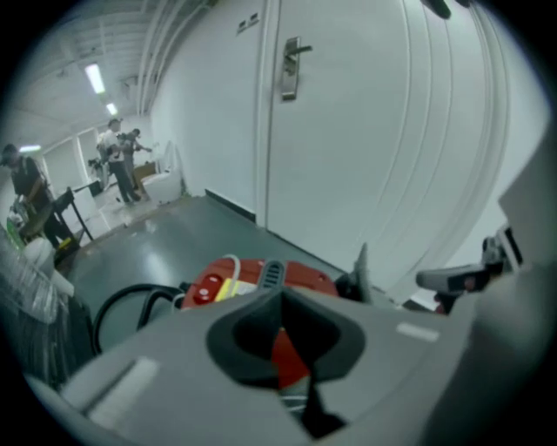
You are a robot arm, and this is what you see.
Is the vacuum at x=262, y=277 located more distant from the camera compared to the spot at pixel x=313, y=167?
No
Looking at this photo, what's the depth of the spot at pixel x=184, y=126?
About 118.5 centimetres
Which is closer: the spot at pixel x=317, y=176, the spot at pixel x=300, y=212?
The spot at pixel x=317, y=176
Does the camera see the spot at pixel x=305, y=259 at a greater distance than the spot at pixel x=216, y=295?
Yes
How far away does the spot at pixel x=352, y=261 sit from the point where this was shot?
About 64.0 centimetres
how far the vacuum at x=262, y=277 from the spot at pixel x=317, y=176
About 53.4 centimetres
